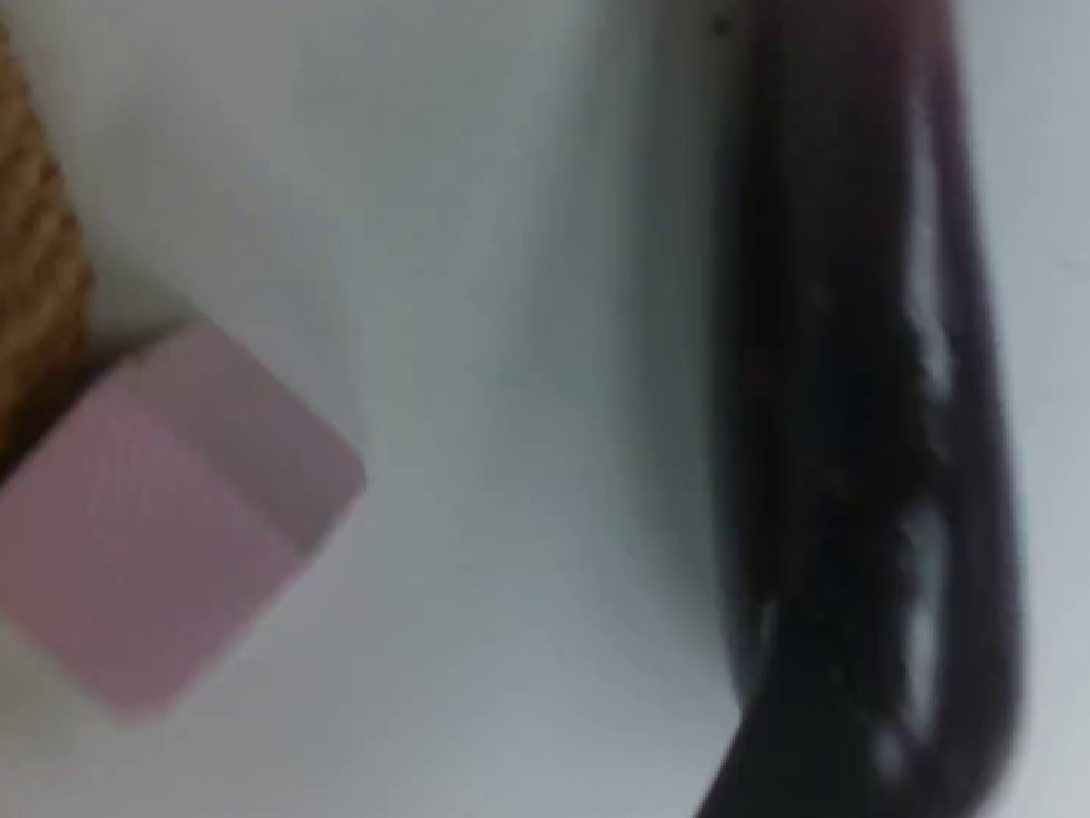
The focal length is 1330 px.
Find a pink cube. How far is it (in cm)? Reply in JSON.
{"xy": [153, 517], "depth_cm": 16.9}
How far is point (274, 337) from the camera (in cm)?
20.2
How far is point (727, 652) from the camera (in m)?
0.206
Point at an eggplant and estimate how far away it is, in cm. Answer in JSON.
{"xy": [864, 366], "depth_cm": 16.8}
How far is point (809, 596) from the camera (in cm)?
17.3
